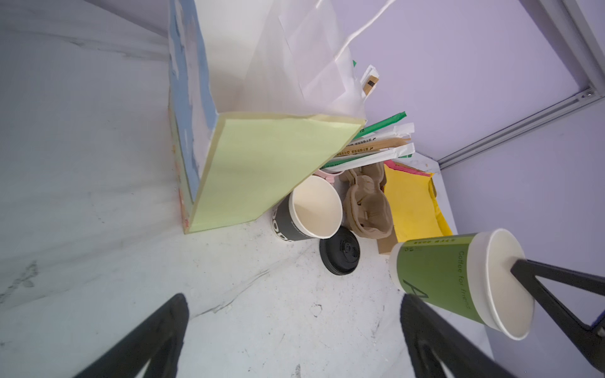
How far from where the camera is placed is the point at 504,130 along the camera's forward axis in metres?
0.673

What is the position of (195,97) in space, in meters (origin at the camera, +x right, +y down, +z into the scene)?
(-0.062, -0.051, 0.130)

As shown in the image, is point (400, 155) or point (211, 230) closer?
point (400, 155)

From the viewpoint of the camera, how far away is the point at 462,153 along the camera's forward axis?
76.9 centimetres

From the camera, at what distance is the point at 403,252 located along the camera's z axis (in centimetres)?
25.8

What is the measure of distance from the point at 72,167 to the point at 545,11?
0.828m

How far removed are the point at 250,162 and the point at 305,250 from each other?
28.4 cm

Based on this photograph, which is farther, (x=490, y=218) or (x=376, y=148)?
(x=490, y=218)

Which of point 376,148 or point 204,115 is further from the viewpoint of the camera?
point 376,148

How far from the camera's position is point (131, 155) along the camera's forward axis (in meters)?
0.314

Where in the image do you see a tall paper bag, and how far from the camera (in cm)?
(271,163), 16.5 cm

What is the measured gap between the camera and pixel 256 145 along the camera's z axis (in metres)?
0.133

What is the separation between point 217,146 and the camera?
0.395 ft

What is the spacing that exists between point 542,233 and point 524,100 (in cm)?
34.3

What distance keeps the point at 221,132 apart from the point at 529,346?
88.3cm

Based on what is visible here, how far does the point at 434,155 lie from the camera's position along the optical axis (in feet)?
2.640

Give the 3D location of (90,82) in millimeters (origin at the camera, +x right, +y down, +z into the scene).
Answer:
(-313, -147, 322)

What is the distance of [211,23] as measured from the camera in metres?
0.264
